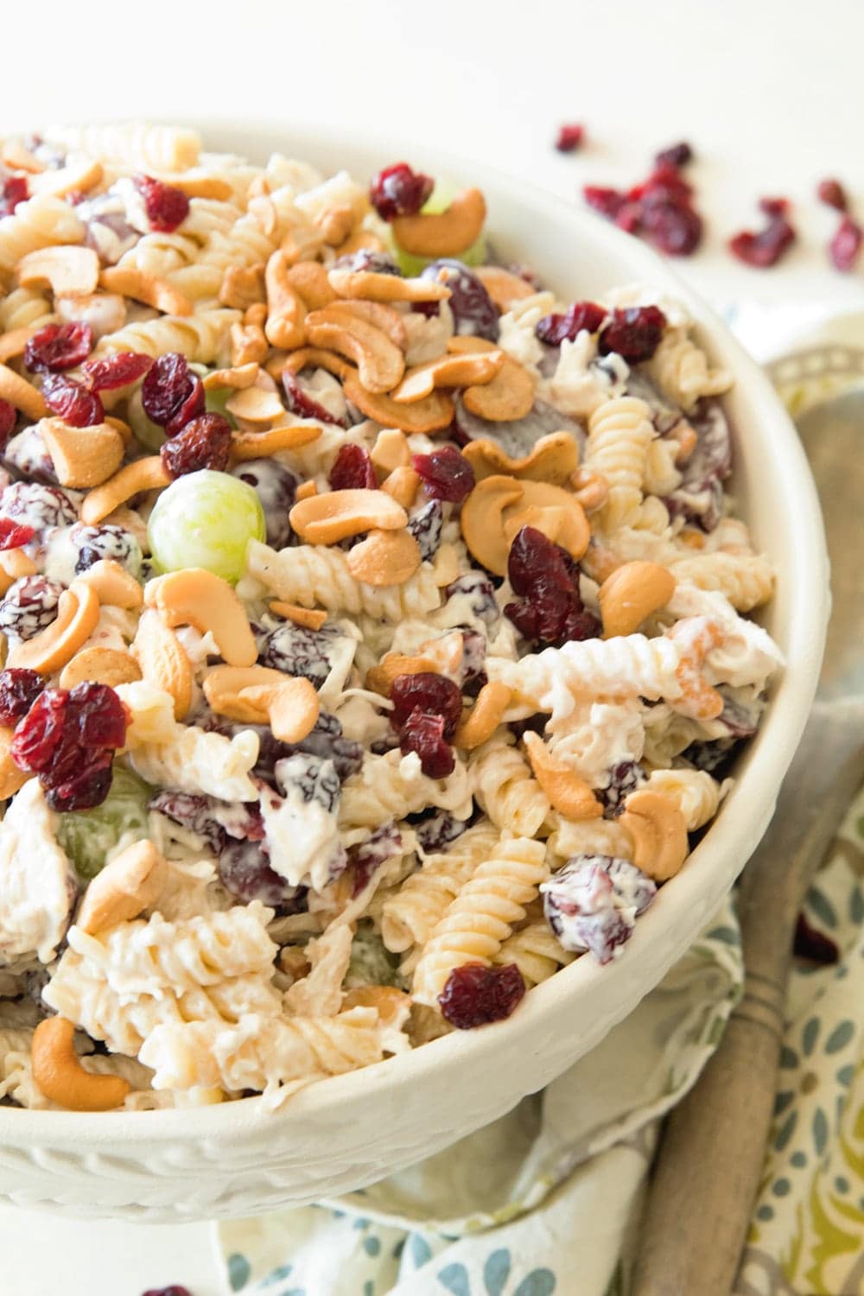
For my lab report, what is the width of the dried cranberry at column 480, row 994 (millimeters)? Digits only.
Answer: 9
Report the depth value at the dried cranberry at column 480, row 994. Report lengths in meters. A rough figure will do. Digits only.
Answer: 0.31
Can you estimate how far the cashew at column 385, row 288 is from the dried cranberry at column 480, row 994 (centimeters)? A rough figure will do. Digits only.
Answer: 14
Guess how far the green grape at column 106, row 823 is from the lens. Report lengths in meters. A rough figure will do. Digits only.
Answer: 0.32
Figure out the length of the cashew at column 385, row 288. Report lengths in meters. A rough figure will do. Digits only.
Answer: 0.02
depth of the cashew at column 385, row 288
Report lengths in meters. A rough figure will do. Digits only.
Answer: 0.38
